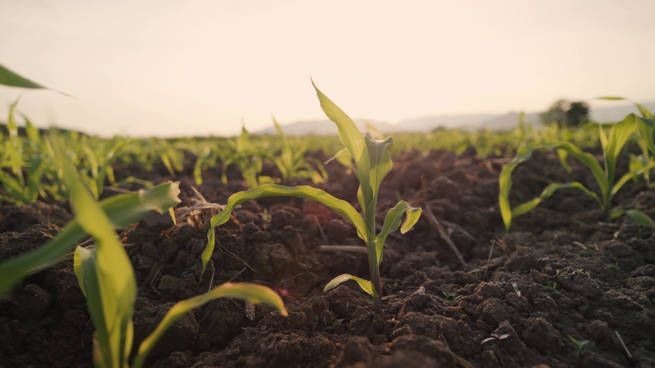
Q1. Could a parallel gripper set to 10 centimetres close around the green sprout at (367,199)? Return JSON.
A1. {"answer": false}

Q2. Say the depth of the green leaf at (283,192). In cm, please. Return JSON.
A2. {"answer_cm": 40.2}

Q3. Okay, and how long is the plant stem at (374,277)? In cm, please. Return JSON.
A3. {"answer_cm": 7.8}

